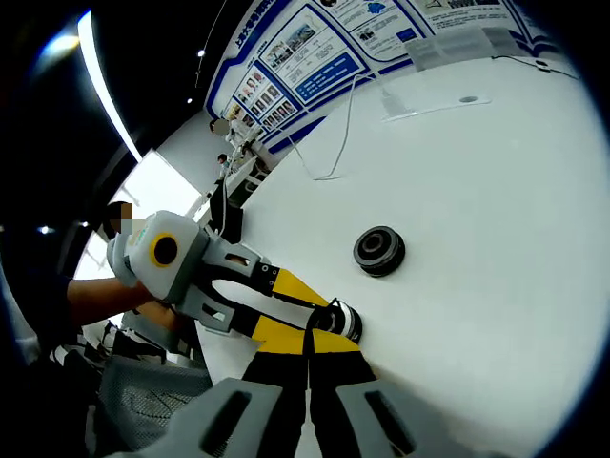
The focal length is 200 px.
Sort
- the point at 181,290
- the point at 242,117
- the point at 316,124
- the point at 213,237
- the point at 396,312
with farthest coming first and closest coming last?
the point at 242,117
the point at 316,124
the point at 213,237
the point at 181,290
the point at 396,312

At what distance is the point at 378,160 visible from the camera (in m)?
0.29

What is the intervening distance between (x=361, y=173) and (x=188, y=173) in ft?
13.91

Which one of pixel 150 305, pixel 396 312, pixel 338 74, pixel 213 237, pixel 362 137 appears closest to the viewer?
pixel 396 312

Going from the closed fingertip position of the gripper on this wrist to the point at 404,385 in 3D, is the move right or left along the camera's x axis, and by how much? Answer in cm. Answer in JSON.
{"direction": "right", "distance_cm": 5.6}

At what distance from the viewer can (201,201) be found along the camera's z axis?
3671 millimetres

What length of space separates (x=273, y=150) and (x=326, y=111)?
1.53 m

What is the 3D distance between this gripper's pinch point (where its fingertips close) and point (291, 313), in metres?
0.08

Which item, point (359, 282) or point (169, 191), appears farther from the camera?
point (169, 191)

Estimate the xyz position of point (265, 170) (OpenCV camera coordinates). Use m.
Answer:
(-0.490, -0.746, 2.157)

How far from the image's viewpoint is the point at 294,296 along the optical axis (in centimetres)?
14.6

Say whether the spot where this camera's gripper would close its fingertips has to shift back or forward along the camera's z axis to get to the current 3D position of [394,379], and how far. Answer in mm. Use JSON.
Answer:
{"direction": "back", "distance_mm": 29}

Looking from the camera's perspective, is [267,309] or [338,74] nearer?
[267,309]

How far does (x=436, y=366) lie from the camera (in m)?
0.09

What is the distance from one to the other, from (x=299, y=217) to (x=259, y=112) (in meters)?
3.23

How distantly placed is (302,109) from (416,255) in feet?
9.31

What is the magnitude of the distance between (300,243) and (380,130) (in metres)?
0.30

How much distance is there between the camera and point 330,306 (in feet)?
0.47

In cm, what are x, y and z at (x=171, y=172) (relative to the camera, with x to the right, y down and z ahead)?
(-279.1, -130.1, 324.8)

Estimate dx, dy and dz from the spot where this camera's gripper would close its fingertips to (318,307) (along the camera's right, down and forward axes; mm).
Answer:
(3, -8, 20)

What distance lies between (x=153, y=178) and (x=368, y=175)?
436.8 cm

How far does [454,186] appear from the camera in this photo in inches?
6.28

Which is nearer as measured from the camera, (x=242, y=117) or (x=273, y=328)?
(x=273, y=328)

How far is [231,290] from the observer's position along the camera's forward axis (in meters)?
0.32

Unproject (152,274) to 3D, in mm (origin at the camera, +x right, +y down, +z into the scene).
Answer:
(-121, 29, 121)

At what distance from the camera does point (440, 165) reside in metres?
0.19

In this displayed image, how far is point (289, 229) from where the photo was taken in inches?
12.93
